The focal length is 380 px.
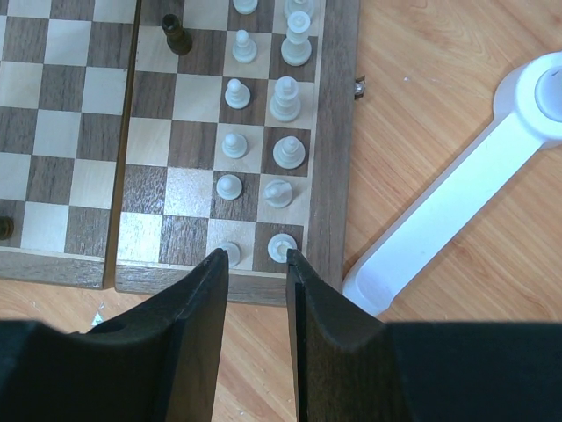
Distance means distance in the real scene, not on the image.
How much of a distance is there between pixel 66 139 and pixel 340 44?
189 mm

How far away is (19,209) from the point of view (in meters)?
0.241

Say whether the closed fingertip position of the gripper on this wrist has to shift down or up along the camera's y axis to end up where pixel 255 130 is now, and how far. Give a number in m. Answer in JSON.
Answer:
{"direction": "up", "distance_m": 0.070}

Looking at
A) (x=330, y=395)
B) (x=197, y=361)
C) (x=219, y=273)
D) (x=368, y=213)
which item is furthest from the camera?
(x=368, y=213)

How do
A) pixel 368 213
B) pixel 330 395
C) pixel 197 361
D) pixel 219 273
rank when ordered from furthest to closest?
pixel 368 213 → pixel 219 273 → pixel 197 361 → pixel 330 395

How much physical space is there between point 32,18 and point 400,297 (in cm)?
31.3

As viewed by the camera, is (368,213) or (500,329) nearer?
(500,329)

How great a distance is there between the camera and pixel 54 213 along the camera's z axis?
24.0 centimetres

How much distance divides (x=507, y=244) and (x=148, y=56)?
0.897 feet

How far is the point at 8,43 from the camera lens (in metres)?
0.246

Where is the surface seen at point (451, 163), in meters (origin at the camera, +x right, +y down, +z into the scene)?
(0.117, -0.033, 0.260)

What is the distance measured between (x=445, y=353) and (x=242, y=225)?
0.211 m

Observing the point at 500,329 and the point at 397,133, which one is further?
the point at 397,133

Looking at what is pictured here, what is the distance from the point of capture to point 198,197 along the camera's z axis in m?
0.240

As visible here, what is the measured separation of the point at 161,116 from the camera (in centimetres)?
24.2

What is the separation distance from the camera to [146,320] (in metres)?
0.078

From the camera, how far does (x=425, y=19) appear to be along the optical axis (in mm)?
269

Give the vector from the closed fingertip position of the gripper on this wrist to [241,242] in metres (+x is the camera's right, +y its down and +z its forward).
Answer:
(-0.015, 0.001, 0.090)

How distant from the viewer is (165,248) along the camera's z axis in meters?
0.239

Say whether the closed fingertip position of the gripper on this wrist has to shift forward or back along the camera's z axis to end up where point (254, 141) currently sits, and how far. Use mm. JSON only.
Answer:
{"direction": "forward", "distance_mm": 92}

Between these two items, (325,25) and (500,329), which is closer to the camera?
(500,329)

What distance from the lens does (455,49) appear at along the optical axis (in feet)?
0.880

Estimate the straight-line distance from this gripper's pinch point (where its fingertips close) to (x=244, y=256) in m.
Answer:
0.091

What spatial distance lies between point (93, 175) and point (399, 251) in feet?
0.667

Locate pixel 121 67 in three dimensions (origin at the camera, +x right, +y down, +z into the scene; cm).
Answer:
(-10.5, -9.4, 24.3)

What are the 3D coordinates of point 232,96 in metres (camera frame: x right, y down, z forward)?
(-0.031, -0.071, 0.234)

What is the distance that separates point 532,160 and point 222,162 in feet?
0.700
